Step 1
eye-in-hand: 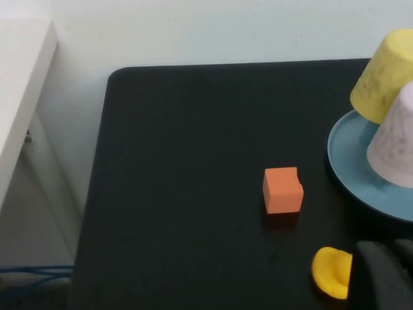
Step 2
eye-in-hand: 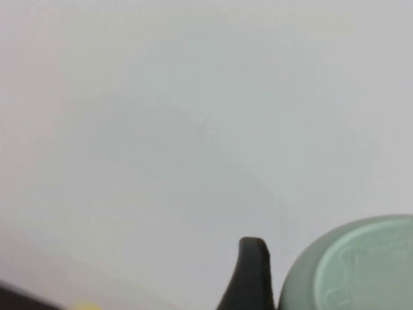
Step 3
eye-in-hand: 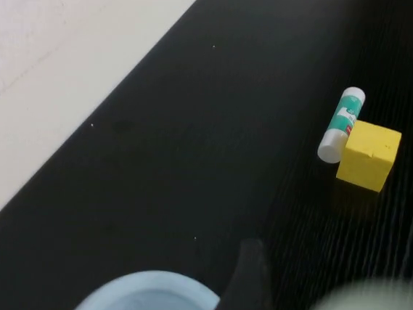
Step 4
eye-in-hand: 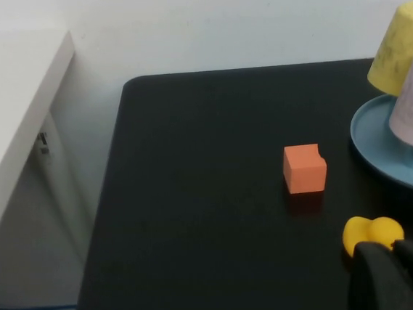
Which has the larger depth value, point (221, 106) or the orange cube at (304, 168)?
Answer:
Between point (221, 106) and the orange cube at (304, 168), the one lying at greater depth is point (221, 106).
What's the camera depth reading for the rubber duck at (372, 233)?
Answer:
The rubber duck at (372, 233) is at a depth of 422 mm.
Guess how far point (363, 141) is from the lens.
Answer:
Point (363, 141) appears at a camera distance of 579 mm.
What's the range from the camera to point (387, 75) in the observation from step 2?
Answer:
The camera sees point (387, 75) in the observation from step 2 at a depth of 575 mm.
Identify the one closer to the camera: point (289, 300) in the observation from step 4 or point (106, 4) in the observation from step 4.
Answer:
Out of point (289, 300) in the observation from step 4 and point (106, 4) in the observation from step 4, closest to the camera is point (289, 300) in the observation from step 4.
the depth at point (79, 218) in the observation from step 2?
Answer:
Looking through the camera, point (79, 218) in the observation from step 2 is about 688 mm away.
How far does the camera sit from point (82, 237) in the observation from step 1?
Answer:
Along the camera's viewing axis, point (82, 237) in the observation from step 1 is 522 mm out.
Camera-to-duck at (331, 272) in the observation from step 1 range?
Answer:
Relative to the camera, the duck at (331, 272) in the observation from step 1 sits at a depth of 465 mm.
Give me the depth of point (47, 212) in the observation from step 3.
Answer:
In camera coordinates, point (47, 212) in the observation from step 3 has a depth of 399 mm.
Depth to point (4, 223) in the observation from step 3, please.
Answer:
From the lens, point (4, 223) in the observation from step 3 is about 398 mm away.
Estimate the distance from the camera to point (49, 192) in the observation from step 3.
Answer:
The camera sees point (49, 192) in the observation from step 3 at a depth of 412 mm.
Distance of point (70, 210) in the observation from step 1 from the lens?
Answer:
From the lens, point (70, 210) in the observation from step 1 is about 1053 mm away.
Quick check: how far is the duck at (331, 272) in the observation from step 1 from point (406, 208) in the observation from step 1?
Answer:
The distance separating the duck at (331, 272) in the observation from step 1 and point (406, 208) in the observation from step 1 is roughly 154 mm.
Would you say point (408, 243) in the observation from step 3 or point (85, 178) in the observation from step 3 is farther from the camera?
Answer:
Between point (85, 178) in the observation from step 3 and point (408, 243) in the observation from step 3, the one that lies farther from the camera is point (85, 178) in the observation from step 3.
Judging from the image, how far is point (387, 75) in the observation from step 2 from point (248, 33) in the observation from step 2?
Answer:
The vector from point (387, 75) in the observation from step 2 to point (248, 33) in the observation from step 2 has a length of 189 mm.
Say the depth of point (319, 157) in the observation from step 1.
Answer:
Point (319, 157) in the observation from step 1 has a depth from the camera of 618 mm.
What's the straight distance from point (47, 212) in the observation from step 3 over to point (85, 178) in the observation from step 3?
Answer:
distance from point (47, 212) in the observation from step 3 to point (85, 178) in the observation from step 3 is roughly 45 mm
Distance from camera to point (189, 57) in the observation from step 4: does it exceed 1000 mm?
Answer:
No
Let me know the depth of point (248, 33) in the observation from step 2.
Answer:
Seen from the camera, point (248, 33) in the observation from step 2 lies at a depth of 563 mm.
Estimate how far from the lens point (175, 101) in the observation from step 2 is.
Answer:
The estimated depth of point (175, 101) in the observation from step 2 from the camera is 608 mm.
